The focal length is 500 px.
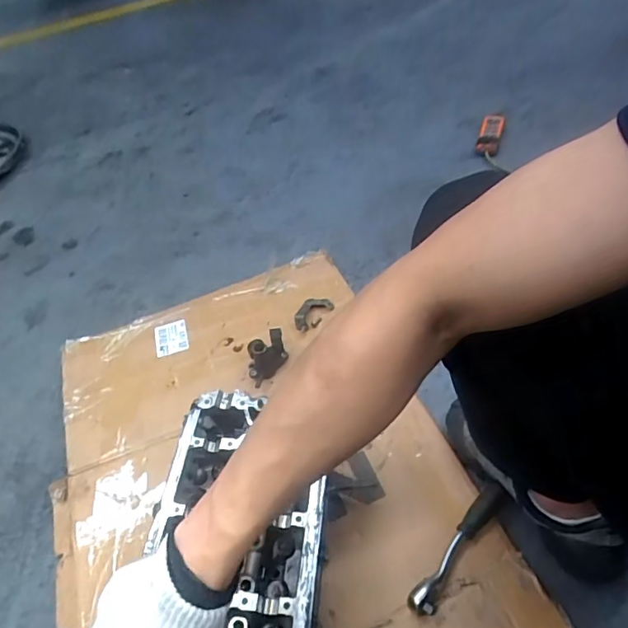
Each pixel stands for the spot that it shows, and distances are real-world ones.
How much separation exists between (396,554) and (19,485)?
620 millimetres

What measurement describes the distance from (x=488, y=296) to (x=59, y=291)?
3.670 feet

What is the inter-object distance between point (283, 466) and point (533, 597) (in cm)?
47.2

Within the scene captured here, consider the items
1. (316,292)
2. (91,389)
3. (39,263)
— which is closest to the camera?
(91,389)

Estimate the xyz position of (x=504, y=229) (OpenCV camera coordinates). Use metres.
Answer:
(0.106, -0.047, 0.276)

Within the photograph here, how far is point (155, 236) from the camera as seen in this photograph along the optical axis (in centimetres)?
129.8

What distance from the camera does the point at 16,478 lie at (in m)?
0.834

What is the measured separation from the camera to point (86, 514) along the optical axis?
738mm

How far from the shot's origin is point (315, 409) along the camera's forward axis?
32.0cm

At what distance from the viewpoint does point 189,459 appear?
25.68 inches

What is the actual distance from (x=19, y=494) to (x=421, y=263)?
0.810m

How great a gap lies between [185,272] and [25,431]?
0.452 meters

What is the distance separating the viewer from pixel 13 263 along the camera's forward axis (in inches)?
49.03

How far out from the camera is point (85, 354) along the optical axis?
0.941 m

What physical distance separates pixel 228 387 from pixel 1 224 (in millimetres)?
953

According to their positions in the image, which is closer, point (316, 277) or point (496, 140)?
point (316, 277)

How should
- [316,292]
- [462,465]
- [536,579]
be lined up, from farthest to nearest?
1. [316,292]
2. [462,465]
3. [536,579]

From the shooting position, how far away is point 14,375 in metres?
1.001

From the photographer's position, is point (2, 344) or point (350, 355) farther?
point (2, 344)

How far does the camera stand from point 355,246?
1.142 metres

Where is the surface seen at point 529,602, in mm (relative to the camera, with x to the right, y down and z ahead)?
(263, 351, 608)

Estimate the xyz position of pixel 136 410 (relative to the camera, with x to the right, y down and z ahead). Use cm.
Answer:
(-31.1, 16.8, 87.2)

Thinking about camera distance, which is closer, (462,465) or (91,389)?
(462,465)
